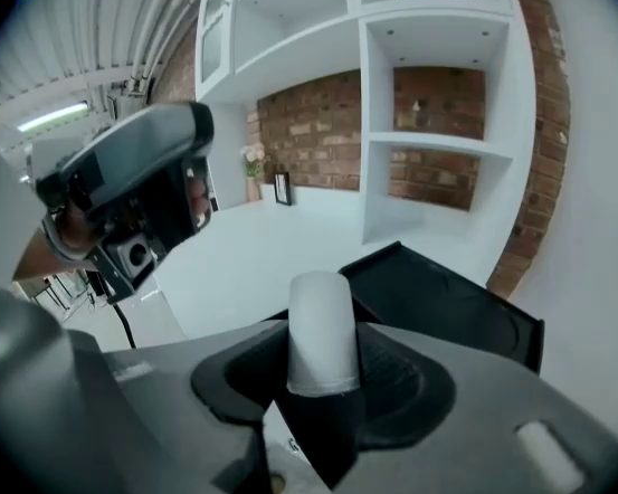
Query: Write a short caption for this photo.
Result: Gripper holding a white object above a white desk
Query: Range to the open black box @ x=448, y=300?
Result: 16.1 cm
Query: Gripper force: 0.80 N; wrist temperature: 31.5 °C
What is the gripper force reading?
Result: 0.80 N
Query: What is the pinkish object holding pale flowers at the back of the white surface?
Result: It is a vase.
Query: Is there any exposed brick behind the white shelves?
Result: Yes, brick shows behind the white shelves.
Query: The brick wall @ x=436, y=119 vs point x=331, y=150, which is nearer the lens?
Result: the brick wall @ x=436, y=119
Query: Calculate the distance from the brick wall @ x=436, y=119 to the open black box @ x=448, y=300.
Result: 55.4 cm
